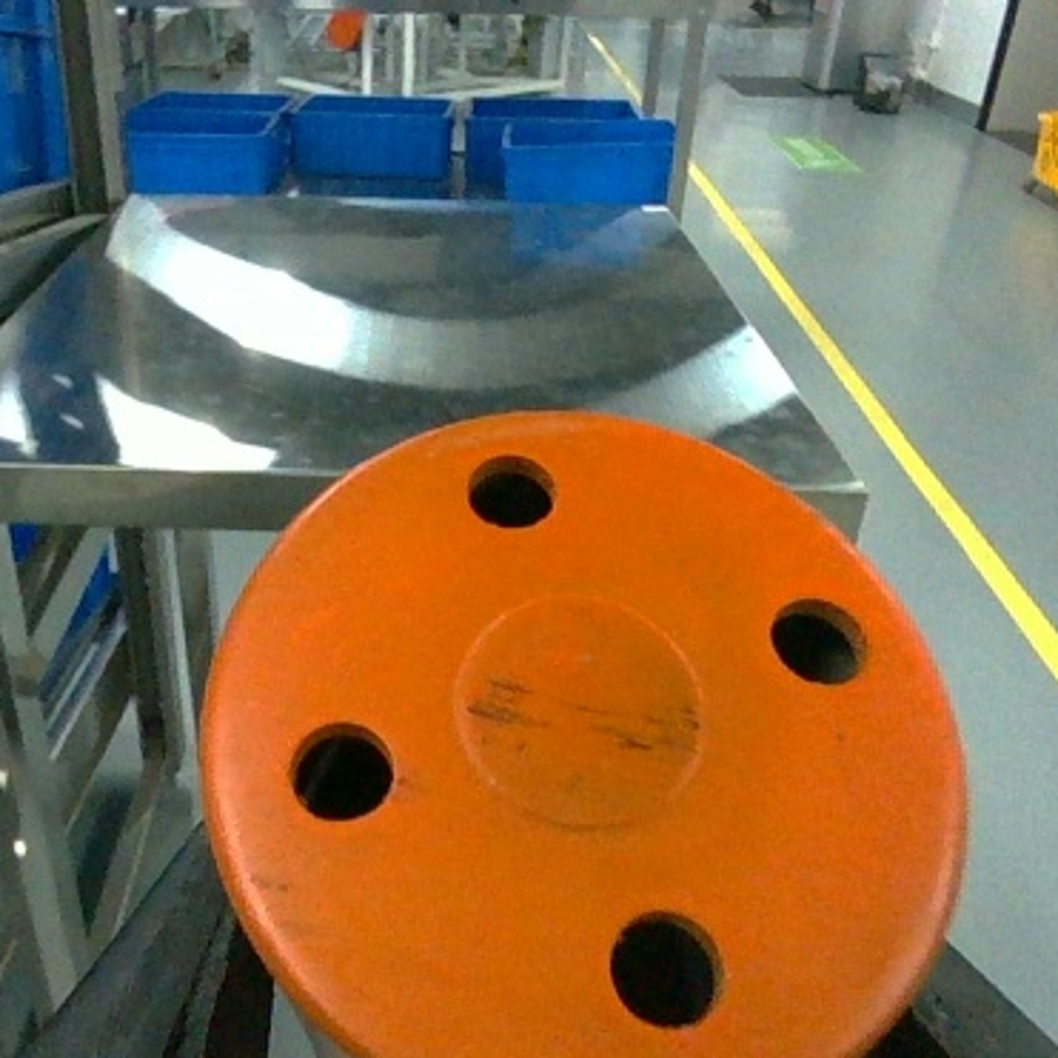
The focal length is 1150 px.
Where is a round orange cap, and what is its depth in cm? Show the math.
Position in the image: (586, 757)
Edges: (237, 607), (933, 955)
Span in pixels = √((933 − 237)² + (955 − 607)²) = 778 px
Real span ≈ 4.4 cm
Depth = focal length × real span ÷ span in pixels = 1150 × 4.4 ÷ 778 = 6.5 cm
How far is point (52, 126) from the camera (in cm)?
115.1
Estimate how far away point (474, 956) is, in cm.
6.2
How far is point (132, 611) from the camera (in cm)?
135.4
